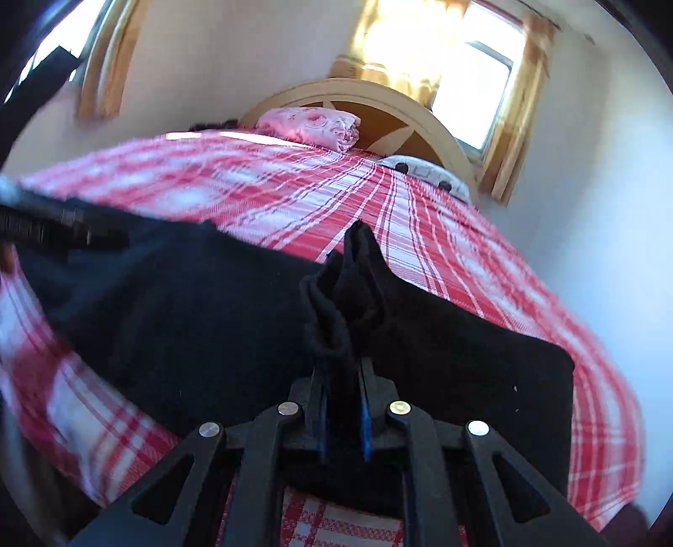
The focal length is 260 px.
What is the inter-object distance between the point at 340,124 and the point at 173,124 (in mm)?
1302

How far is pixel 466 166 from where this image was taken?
1496mm

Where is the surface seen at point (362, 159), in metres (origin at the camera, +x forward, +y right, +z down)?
(1.073, 0.106, -0.593)

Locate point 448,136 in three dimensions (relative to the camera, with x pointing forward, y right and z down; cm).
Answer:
(141.3, 73.6, -103.8)

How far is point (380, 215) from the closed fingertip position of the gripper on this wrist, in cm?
33.5

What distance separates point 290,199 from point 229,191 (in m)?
0.091

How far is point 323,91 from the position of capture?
1395 mm

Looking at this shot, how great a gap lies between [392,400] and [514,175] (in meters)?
1.961

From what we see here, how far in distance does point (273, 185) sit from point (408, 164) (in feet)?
3.736

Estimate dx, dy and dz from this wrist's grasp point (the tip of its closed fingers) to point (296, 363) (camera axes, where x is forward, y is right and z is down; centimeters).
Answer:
(-1.0, -2.2, -0.1)

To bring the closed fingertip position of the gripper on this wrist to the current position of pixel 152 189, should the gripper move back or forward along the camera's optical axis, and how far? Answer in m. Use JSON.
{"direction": "forward", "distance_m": 0.143}

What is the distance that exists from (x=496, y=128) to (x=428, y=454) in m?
2.020

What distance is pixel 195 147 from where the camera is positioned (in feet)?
1.663

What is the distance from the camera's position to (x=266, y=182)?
39.4cm

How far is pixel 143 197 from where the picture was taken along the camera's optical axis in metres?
0.248

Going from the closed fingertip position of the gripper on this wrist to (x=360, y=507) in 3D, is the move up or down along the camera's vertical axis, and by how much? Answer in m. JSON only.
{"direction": "down", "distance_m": 0.055}

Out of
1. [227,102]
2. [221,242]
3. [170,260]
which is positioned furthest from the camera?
[227,102]

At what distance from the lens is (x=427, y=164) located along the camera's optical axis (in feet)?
4.154

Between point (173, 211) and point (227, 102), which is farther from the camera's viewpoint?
point (227, 102)

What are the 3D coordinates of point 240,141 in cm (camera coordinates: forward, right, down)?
(73.2, -33.5, -50.5)

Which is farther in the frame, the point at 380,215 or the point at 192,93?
the point at 192,93

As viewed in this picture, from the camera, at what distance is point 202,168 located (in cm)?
38.4

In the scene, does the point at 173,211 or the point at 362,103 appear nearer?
the point at 173,211

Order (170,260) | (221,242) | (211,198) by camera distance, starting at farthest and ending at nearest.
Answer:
(211,198)
(221,242)
(170,260)

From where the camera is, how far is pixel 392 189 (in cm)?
64.9

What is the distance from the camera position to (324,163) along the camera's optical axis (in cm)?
69.7

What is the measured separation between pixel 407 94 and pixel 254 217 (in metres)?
1.773
